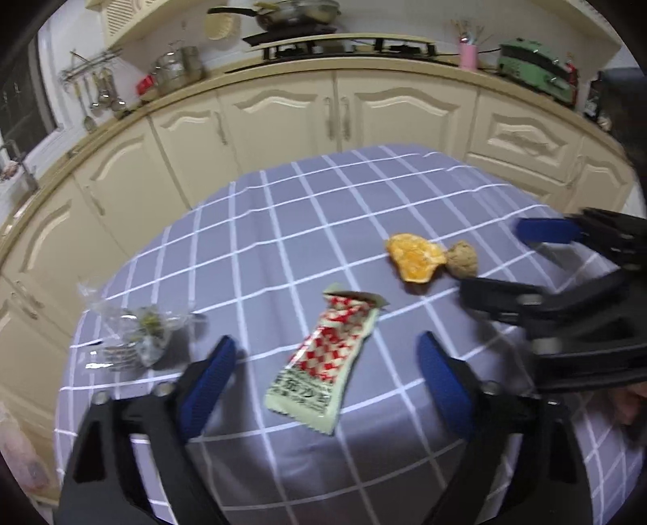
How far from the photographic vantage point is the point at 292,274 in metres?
0.151

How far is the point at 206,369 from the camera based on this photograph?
0.083m

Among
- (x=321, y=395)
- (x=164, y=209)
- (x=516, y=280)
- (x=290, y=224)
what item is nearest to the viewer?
(x=321, y=395)

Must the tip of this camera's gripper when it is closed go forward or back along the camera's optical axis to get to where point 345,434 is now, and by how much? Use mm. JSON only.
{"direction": "back", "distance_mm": 37}

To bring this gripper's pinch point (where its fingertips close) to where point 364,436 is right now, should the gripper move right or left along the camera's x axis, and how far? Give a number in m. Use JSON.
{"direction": "right", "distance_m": 0.017}

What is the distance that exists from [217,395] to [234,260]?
97 mm

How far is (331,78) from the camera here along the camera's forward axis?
0.549 meters

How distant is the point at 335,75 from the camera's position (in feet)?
1.770

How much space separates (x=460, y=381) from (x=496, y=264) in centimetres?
10.7

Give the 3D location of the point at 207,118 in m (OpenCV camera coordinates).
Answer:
(-0.434, -0.560, 0.716)

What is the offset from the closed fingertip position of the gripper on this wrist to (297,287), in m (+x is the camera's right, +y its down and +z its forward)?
(-0.016, -0.024, 0.015)

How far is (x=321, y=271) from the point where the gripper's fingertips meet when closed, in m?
0.039

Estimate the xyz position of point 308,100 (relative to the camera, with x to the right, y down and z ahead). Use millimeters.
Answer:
(-52, -508, 621)

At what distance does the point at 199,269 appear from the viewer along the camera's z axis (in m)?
0.161

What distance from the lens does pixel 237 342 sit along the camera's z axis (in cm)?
12.6

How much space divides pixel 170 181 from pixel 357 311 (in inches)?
47.87

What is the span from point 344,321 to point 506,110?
2.529 ft

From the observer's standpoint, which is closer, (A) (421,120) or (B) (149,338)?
(B) (149,338)

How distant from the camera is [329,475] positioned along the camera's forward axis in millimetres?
81

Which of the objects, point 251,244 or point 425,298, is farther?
point 251,244

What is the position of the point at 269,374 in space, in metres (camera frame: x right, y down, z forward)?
(-0.028, 0.052, 0.114)

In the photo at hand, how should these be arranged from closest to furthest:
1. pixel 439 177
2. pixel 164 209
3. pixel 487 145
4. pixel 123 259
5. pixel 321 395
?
pixel 321 395
pixel 439 177
pixel 487 145
pixel 123 259
pixel 164 209

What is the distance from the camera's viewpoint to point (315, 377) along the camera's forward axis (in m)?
0.105

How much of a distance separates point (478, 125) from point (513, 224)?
1.977ft

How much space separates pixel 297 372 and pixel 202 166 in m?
1.068

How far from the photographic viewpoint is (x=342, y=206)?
187 mm

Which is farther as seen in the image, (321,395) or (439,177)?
(439,177)
